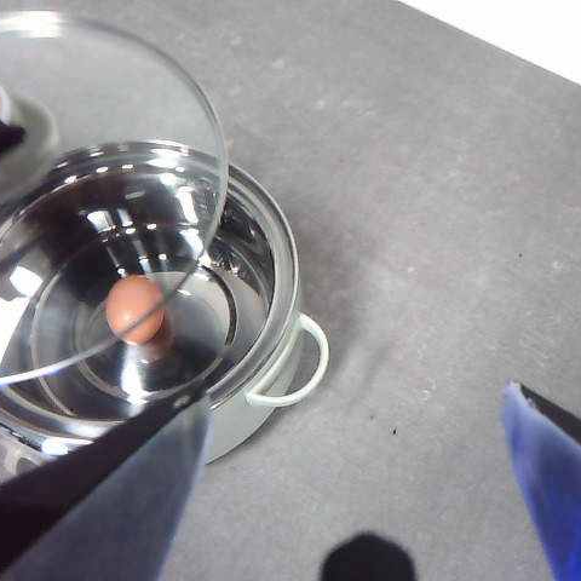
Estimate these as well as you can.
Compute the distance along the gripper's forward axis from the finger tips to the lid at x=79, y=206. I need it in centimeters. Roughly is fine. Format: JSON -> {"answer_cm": 31}
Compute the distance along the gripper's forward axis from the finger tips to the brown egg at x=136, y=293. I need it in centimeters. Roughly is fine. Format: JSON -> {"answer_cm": 28}
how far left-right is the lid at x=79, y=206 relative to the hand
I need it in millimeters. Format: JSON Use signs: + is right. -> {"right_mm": -219}
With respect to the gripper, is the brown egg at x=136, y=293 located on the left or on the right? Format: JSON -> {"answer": "left"}
